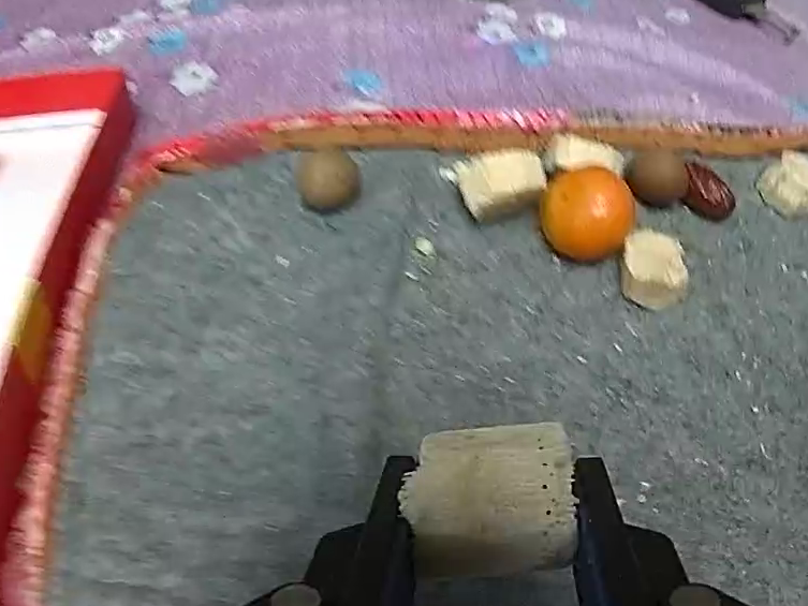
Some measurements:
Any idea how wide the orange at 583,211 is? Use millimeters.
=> Approximately 33 millimeters.
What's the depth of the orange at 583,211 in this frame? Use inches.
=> Approximately 8.7 inches.
